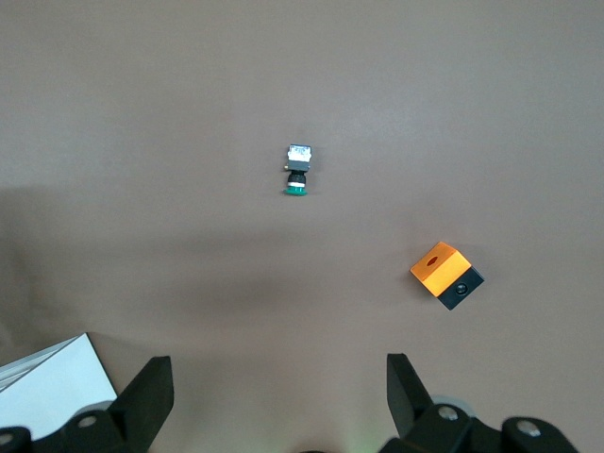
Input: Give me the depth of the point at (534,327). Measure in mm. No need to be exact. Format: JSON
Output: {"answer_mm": 634}
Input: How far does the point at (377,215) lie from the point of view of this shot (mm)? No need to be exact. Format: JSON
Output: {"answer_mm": 610}
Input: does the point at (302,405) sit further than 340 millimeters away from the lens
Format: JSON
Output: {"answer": true}
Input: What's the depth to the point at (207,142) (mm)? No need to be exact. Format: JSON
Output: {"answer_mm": 599}
